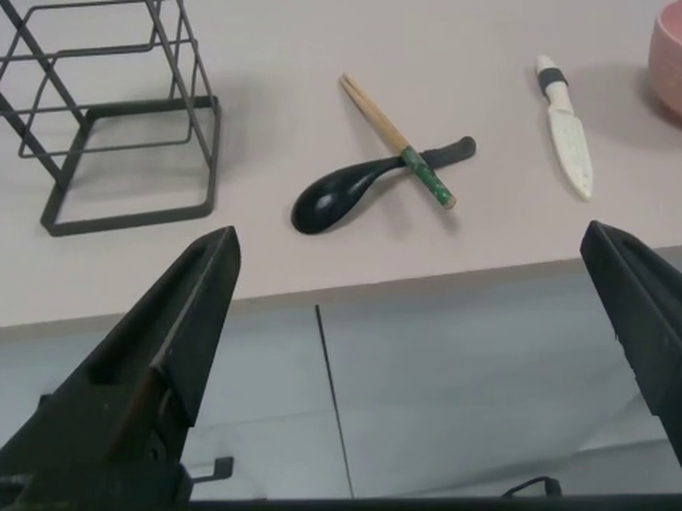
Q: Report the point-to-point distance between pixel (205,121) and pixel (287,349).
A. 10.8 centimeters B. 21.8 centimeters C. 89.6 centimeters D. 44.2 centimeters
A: B
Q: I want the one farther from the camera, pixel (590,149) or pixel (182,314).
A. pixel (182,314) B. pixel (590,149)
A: B
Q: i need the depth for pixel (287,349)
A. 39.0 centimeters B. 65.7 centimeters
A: A
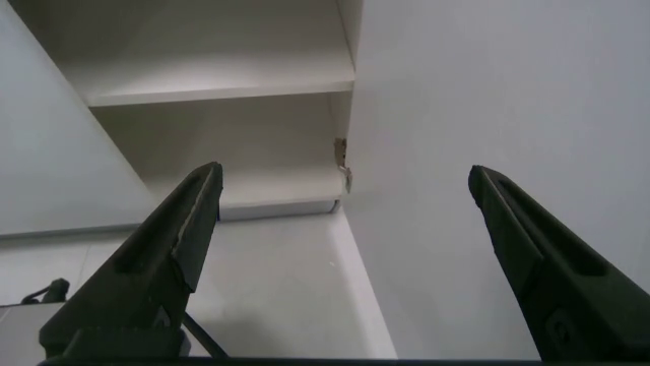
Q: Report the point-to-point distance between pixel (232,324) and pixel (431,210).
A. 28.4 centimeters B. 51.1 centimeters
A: B
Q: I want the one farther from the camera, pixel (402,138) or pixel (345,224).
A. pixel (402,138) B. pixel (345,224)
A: B
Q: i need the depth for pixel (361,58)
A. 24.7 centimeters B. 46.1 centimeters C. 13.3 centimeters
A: B
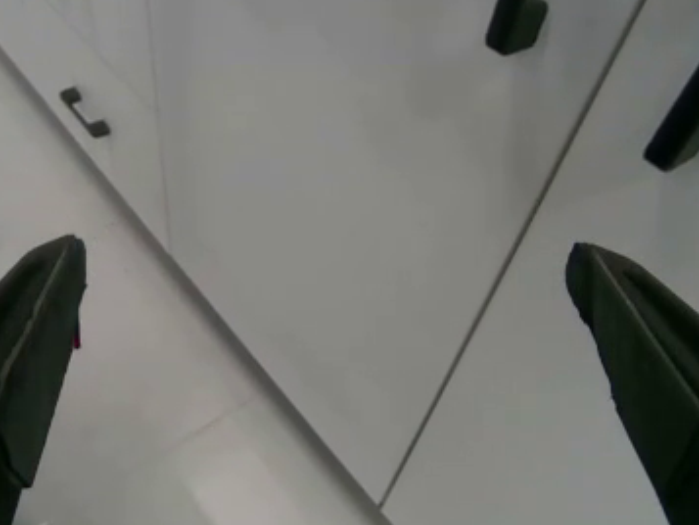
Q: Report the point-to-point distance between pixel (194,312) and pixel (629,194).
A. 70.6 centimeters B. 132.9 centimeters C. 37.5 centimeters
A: A
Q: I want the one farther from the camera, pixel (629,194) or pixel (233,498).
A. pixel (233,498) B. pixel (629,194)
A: A
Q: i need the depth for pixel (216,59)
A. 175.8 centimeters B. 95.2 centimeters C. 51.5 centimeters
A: C
